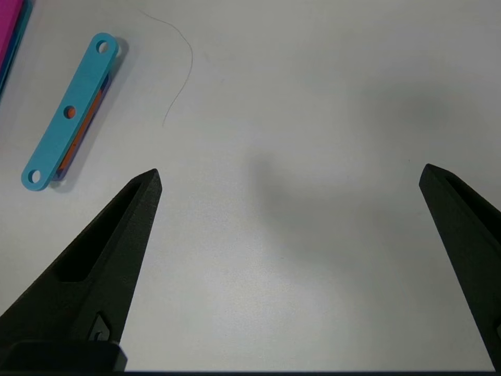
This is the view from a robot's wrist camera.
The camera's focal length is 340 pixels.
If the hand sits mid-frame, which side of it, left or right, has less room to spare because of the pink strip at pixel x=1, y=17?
left
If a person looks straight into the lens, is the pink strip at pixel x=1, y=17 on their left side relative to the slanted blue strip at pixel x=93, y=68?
no
